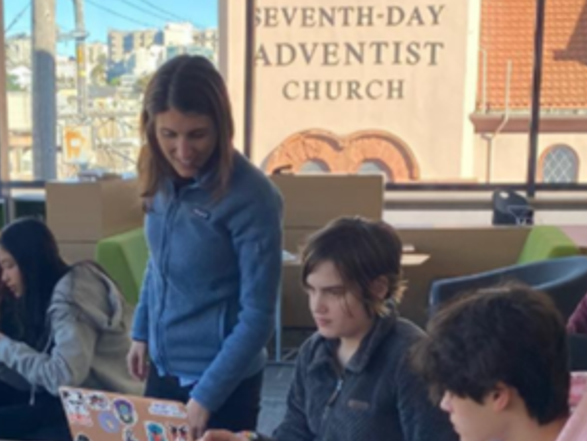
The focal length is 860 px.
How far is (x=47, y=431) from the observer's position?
246 centimetres

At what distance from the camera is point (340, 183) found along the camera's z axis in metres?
5.32

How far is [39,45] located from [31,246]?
4.39 metres

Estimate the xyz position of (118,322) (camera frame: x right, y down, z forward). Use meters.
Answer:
(-0.50, 0.29, 2.43)

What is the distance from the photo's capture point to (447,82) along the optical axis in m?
6.92

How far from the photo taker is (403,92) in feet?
22.7

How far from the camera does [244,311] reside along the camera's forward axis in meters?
1.92

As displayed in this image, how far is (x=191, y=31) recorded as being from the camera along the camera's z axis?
21.0ft

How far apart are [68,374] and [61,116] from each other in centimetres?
467

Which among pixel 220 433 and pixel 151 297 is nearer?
pixel 220 433

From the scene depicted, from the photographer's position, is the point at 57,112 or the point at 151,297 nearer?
the point at 151,297

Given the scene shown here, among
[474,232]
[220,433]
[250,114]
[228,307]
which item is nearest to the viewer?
[220,433]

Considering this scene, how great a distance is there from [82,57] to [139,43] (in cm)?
48

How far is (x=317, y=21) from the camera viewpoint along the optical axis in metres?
6.62

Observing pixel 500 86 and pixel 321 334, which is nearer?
pixel 321 334

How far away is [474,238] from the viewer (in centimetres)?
534

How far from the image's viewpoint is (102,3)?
6.31 meters

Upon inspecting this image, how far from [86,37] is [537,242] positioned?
3597 millimetres

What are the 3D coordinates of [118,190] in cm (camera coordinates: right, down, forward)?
(-104, -18, 506)

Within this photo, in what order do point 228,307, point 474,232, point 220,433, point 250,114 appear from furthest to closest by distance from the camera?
point 250,114 → point 474,232 → point 228,307 → point 220,433

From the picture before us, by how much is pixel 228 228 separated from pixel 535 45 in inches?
195

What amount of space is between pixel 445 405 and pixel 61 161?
5.70m

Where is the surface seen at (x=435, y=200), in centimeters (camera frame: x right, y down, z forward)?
(103, -15, 646)
